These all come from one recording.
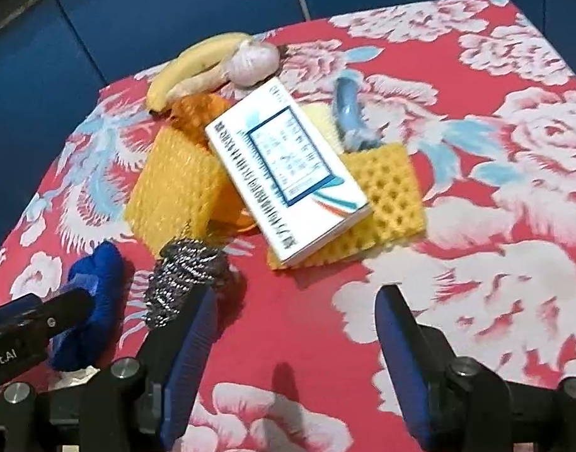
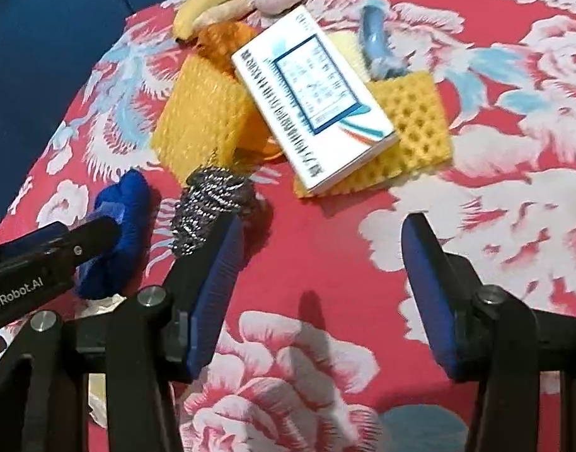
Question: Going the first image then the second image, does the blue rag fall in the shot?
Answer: No.

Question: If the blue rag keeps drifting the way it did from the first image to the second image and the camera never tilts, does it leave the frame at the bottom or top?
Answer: Top.

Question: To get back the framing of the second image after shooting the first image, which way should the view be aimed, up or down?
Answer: Down.

